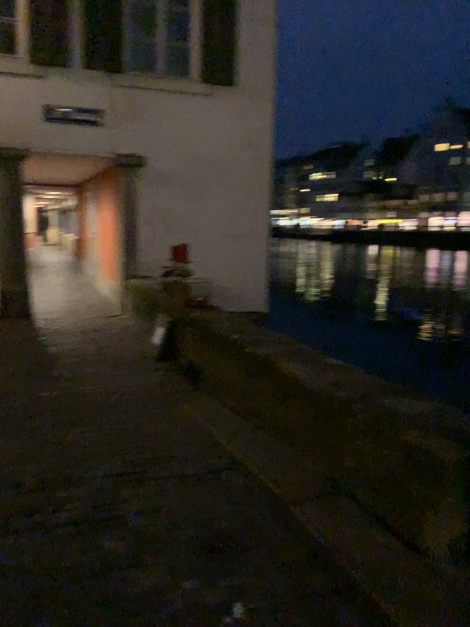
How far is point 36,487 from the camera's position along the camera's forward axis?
8.73 ft

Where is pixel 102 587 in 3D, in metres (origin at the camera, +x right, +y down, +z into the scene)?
(-0.49, 1.05, 1.93)

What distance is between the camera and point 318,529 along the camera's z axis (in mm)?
2332

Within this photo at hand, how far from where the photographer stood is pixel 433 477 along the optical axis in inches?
82.8

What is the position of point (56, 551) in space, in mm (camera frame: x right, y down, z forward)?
(-732, 1007, 2131)

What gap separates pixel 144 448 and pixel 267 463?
0.79 m

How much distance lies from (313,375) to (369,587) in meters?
1.29

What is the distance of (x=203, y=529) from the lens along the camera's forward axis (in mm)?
2385

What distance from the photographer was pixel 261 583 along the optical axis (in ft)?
6.65

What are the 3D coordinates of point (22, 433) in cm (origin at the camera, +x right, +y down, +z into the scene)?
(-136, 81, 332)

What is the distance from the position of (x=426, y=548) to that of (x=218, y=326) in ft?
8.83

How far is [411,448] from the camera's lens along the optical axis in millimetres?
2203

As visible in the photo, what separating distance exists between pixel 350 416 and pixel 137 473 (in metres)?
1.22

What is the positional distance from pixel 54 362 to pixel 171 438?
2068 millimetres

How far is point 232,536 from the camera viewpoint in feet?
7.66

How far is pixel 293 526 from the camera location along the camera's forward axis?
241 centimetres

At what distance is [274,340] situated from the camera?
12.5ft
